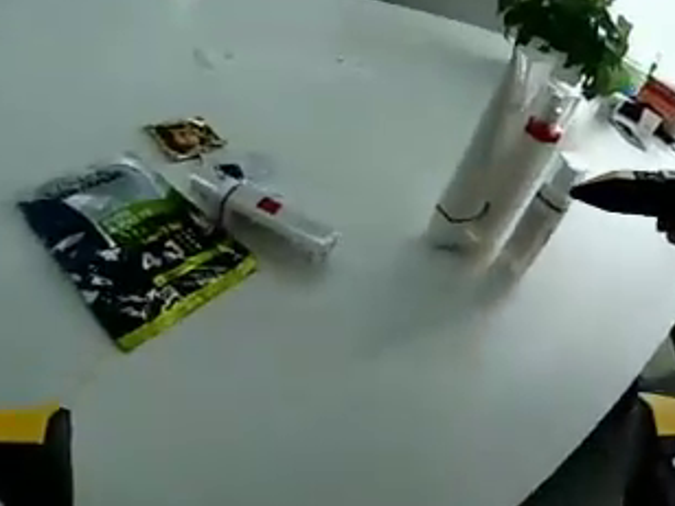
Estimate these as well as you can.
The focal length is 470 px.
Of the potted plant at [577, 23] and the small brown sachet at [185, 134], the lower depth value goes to the small brown sachet.
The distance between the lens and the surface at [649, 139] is 1203 mm.
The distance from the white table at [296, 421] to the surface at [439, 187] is 322 mm.
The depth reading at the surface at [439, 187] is 488 mm.
